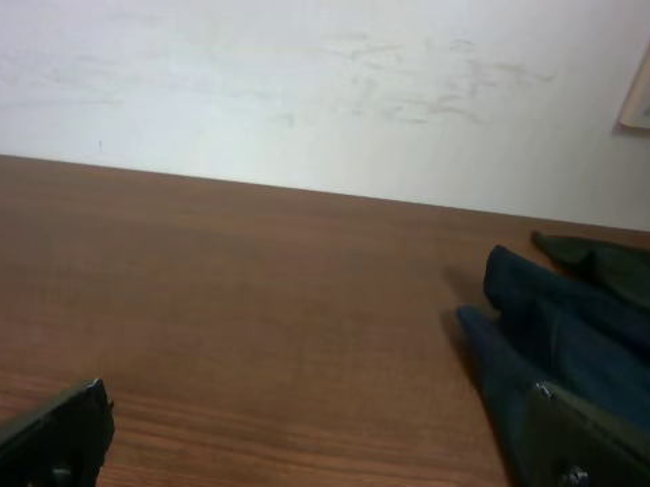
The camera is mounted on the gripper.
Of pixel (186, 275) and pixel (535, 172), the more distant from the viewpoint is pixel (535, 172).
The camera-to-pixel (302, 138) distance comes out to 60.0 centimetres.
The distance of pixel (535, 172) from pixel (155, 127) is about 52.7 centimetres.
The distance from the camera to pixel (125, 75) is 56.9 centimetres.
